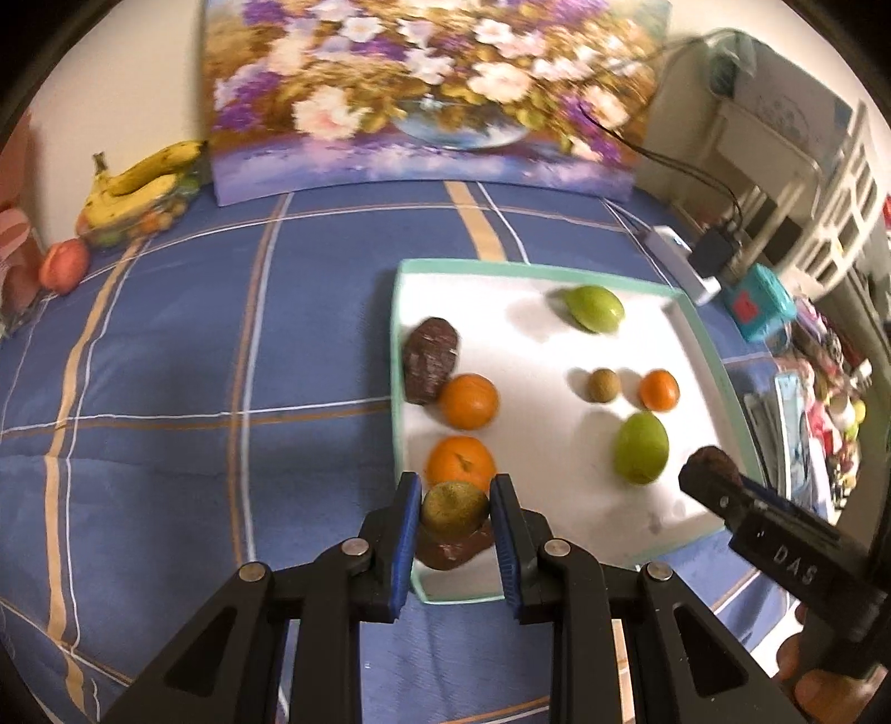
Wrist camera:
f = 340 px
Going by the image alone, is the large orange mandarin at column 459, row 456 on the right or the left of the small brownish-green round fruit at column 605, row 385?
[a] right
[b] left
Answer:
[b] left
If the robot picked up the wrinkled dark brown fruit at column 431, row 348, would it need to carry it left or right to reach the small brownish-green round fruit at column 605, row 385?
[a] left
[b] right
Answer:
[b] right
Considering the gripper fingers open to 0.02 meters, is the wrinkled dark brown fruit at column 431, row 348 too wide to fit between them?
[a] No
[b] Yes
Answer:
[b] Yes
